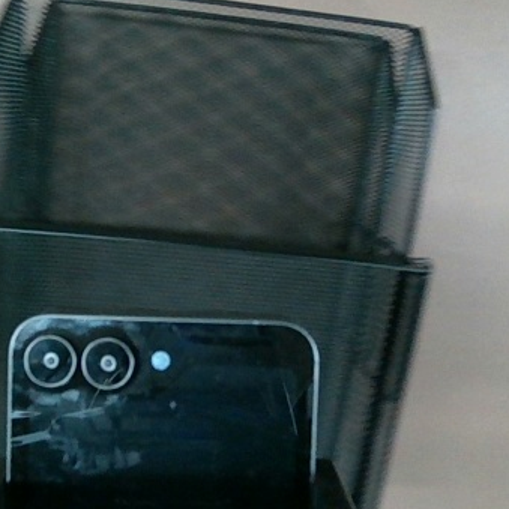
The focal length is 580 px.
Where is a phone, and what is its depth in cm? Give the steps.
Pixel: (161, 455)
Endpoints: (8, 470), (312, 475)
Span in pixels = sqrt((312 - 8)^2 + (475 - 470)^2) = 304 px
True span ≈ 7.4 cm
Depth = focal length * true span / span in pixels = 580 * 7.4 / 304 = 14.1 cm
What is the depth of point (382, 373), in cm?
35.5
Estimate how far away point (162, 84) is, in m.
0.43
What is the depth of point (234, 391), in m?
0.14
